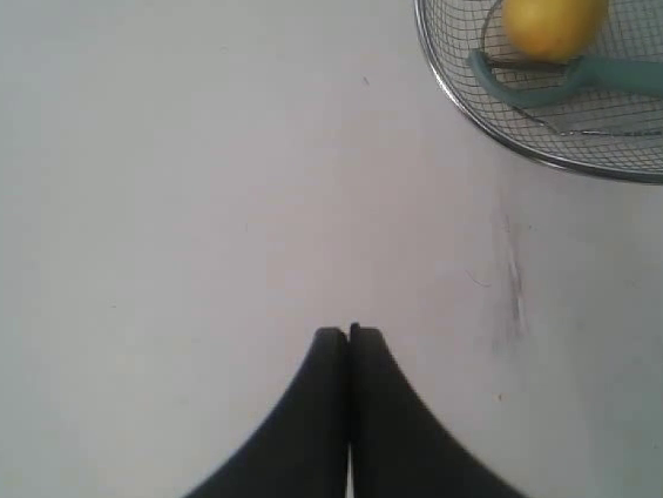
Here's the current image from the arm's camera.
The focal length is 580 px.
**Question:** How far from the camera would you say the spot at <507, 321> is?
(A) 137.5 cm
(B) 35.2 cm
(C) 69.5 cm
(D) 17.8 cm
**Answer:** B

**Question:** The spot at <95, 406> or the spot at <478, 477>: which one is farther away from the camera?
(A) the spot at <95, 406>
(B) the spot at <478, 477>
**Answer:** A

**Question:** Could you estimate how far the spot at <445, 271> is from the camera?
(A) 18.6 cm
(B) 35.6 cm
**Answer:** B

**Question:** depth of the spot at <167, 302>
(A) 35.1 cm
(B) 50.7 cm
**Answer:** A

